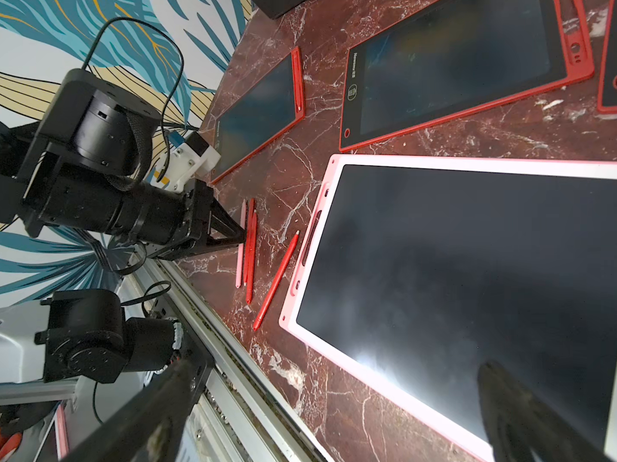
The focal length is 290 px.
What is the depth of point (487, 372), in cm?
9.0
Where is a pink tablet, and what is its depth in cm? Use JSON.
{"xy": [544, 266], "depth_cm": 18.8}
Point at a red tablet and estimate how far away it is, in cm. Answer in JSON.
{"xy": [483, 50], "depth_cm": 26.2}
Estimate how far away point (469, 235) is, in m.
0.22
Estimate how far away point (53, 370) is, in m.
0.30
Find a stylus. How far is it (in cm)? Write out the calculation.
Pixel: (288, 254)
Endpoints: (254, 330), (298, 231)
Span in the image = √((298 - 254)² + (330 - 231)²) = 108 px
True span ≈ 11.8 cm
Distance = focal length × true span / span in the image = 290 × 11.8 / 108 = 31.7 cm
